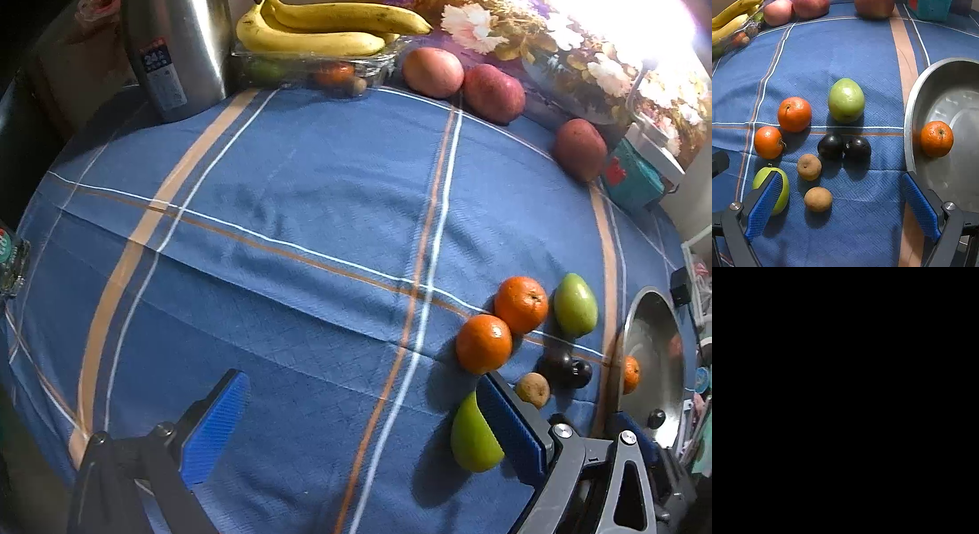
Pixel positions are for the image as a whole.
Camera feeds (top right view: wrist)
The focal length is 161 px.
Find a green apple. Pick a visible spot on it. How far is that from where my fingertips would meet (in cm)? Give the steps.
Where the fingertips would meet: at (842, 172), depth: about 12.9 cm
Green apple: at (846, 100), depth: about 15.1 cm
Forward = object depth - fingertip depth = 15.1 - 12.9 = 2.2 cm
Right of the fingertips: about 0.5 cm
Down from the fingertips: about -6.3 cm
Total distance = sqrt(forward^2 + right^2 + down^2) = sqrt(2.2^2 + 0.5^2 + (-6.3)^2) = 6.7 cm
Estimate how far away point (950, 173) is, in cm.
14.0
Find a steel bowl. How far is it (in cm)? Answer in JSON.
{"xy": [909, 111], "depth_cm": 13.9}
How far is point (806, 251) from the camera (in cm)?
13.2
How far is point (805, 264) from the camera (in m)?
0.125
